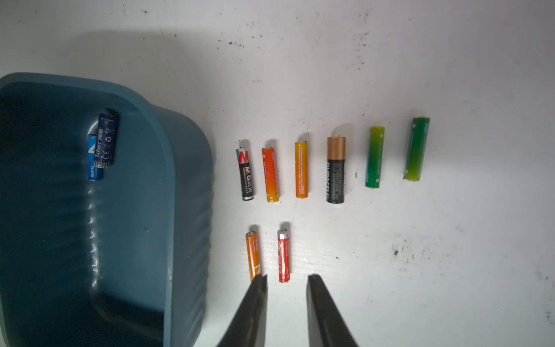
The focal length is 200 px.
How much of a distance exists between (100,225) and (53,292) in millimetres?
67

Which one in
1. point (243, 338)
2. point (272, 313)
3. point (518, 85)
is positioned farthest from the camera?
point (272, 313)

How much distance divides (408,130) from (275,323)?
19.7 centimetres

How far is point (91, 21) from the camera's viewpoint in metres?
0.189

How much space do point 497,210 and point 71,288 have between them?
39.2cm

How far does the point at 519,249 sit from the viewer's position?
14.5cm

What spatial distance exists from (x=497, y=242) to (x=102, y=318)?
37.5cm

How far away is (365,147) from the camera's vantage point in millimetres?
157

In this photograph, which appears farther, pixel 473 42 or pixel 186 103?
pixel 186 103

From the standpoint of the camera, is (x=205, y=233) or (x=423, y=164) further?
(x=205, y=233)

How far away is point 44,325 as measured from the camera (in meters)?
0.194

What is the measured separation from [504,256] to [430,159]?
0.285 feet

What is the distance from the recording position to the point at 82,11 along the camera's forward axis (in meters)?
0.190

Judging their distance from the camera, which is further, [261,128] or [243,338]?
[261,128]

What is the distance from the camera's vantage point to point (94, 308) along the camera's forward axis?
0.743 feet

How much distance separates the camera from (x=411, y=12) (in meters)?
0.139

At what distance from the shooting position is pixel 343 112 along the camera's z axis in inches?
6.15

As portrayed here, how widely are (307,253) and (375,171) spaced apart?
0.086 m

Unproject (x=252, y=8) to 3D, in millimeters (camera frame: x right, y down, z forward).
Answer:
(-19, -122, 159)

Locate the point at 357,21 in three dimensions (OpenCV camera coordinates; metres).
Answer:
(0.058, -0.104, 0.146)

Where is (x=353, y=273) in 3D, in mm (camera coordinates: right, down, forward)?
(65, 80, 173)

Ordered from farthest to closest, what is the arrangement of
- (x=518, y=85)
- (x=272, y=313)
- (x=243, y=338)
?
1. (x=272, y=313)
2. (x=518, y=85)
3. (x=243, y=338)

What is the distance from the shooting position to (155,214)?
0.665 feet
